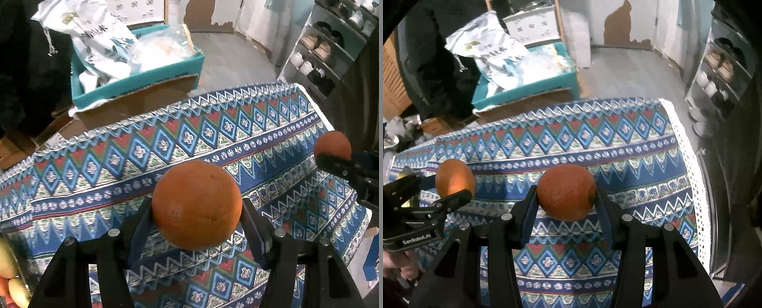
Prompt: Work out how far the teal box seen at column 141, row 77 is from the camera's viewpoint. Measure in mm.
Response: 332 mm

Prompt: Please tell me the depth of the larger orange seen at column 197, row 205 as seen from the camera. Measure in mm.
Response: 85 mm

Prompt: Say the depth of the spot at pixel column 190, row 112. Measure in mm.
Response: 240 mm

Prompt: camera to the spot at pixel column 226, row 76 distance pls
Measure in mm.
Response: 924 mm

